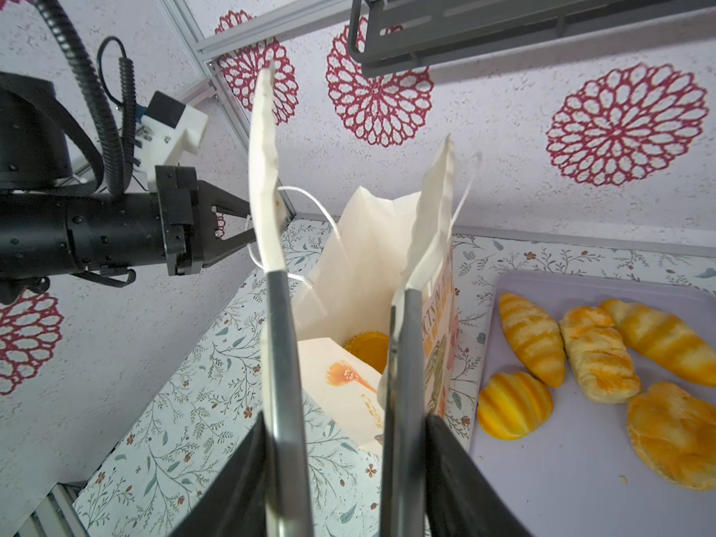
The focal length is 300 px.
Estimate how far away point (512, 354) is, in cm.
43.8
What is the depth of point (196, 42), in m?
0.631
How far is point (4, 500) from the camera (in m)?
0.502
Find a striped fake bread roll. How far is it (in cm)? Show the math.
Location: (657, 334)
Opposite edges: (655, 361), (680, 319)
Span in pixels = √((680 - 655)² + (361 - 319)²) = 49 px
True span ≈ 5.7 cm
Distance = focal length · true span / span in pixels = 300 · 5.7 / 49 = 34.9 cm
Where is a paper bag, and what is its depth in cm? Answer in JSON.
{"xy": [394, 233], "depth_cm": 36.7}
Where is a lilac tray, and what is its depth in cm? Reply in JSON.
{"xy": [556, 472], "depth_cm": 34.1}
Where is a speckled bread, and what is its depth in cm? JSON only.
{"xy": [600, 360], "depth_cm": 35.4}
